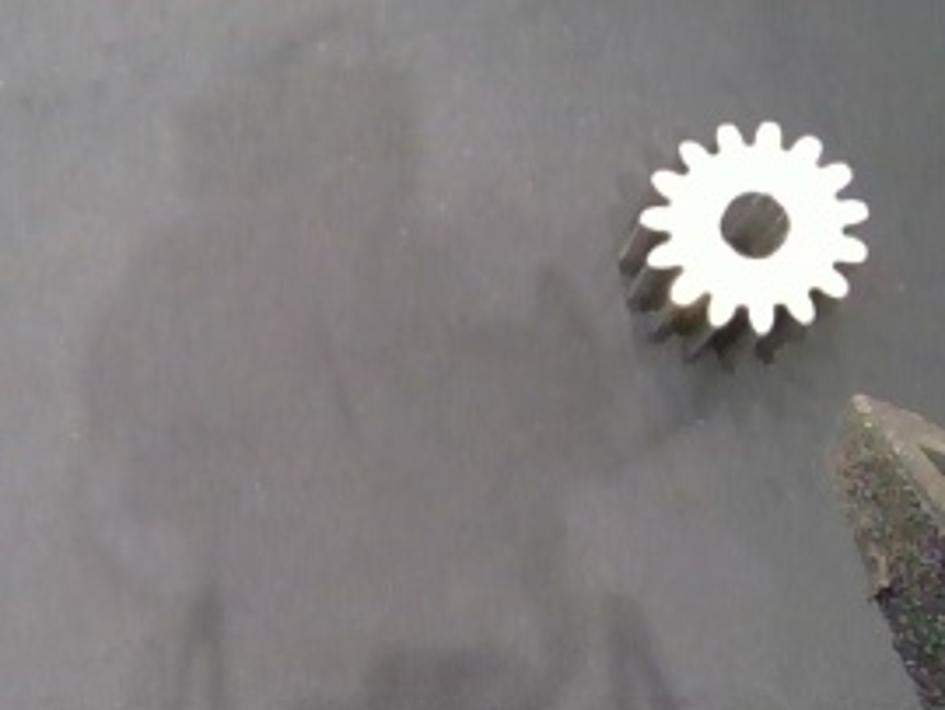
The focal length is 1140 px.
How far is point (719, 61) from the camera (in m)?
0.298
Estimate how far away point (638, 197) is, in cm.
29.5
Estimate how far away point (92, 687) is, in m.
0.290
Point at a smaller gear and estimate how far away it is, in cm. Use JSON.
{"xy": [743, 246], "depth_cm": 28.2}
